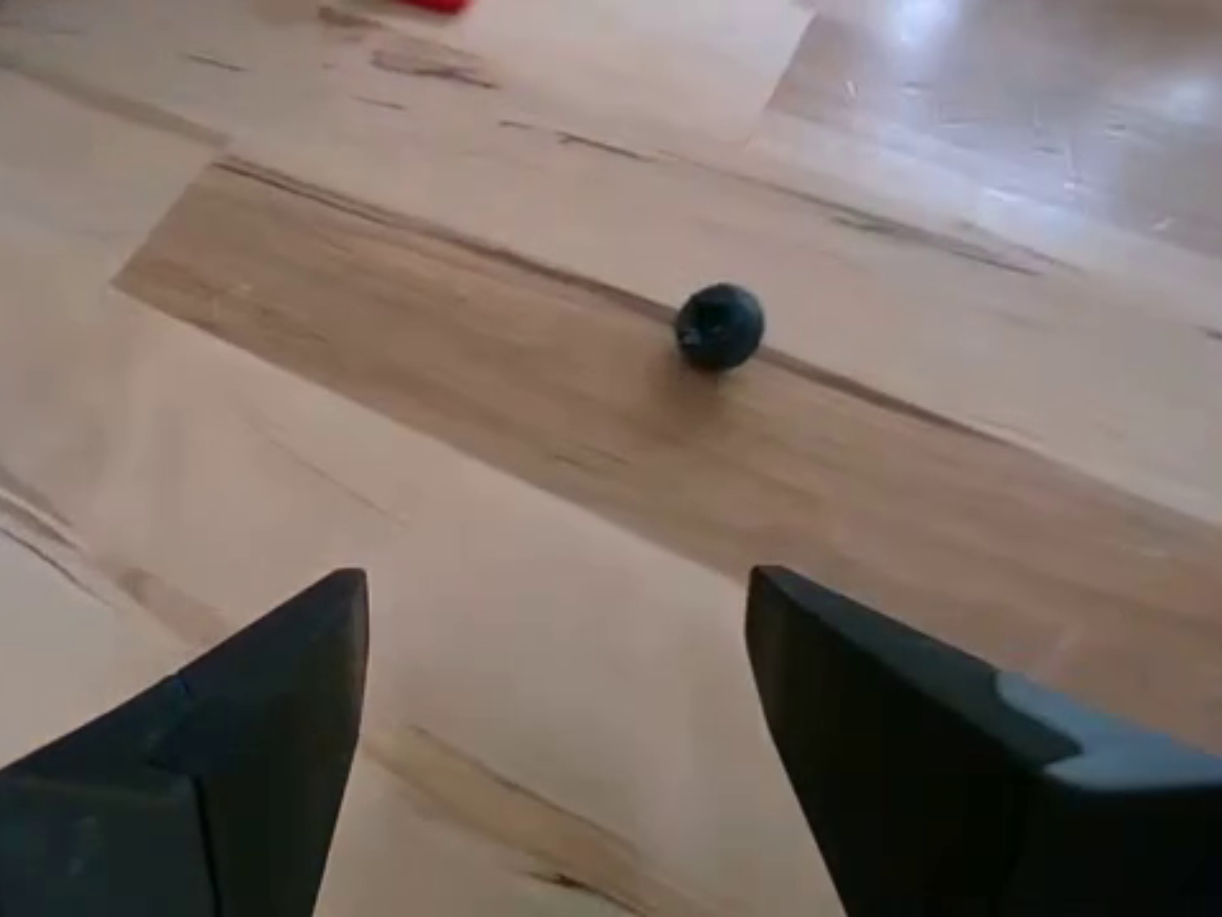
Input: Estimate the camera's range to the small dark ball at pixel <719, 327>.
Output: Its depth is about 141 millimetres.
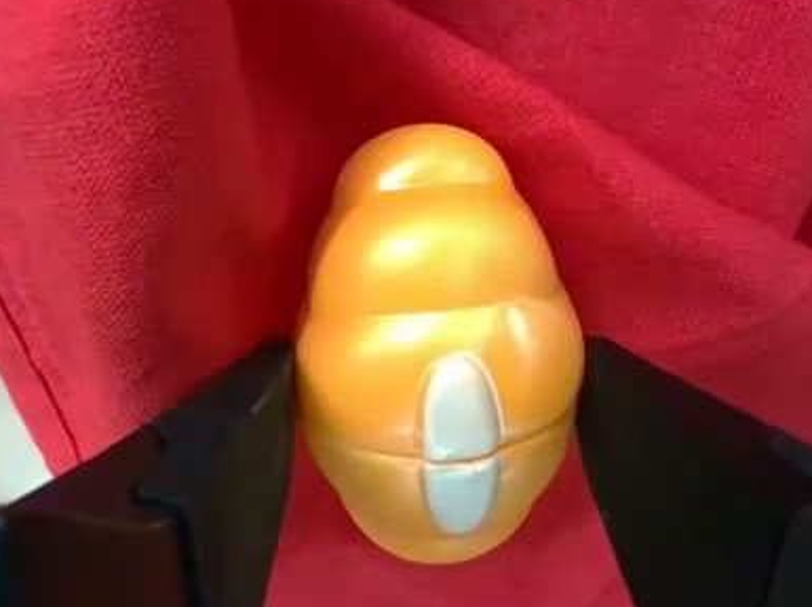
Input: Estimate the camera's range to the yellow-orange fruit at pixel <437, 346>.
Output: Its depth is about 80 millimetres.
